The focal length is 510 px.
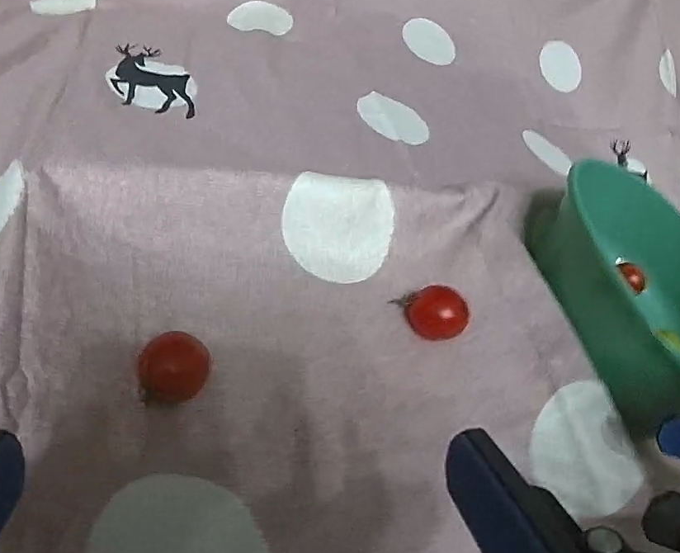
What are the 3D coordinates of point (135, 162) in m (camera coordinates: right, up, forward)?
(-0.098, 0.057, 0.229)

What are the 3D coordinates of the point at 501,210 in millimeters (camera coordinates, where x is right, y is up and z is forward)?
(107, 42, 318)

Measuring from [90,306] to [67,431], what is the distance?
5.7cm

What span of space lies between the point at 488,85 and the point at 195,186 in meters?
0.437

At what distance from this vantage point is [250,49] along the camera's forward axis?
16.38 inches

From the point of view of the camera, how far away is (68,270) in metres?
0.189

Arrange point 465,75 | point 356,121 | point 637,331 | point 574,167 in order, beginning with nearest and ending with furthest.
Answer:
point 637,331
point 574,167
point 356,121
point 465,75

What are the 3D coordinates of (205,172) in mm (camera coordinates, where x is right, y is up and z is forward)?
(-66, 52, 241)

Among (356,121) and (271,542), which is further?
(356,121)

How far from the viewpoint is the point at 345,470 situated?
0.651 feet

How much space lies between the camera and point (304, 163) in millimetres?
326

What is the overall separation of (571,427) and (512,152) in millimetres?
310

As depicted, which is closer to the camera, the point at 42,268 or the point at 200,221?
the point at 42,268

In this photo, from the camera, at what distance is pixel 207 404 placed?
195 mm

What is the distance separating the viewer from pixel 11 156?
0.231m

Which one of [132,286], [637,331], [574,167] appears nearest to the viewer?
[132,286]

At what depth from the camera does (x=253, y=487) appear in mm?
179

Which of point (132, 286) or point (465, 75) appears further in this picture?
point (465, 75)

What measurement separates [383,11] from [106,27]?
0.311 meters

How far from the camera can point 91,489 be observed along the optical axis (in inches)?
5.69

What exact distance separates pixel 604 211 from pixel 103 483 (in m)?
0.385

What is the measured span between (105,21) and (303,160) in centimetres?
24.2

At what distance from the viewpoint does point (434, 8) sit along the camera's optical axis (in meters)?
0.548
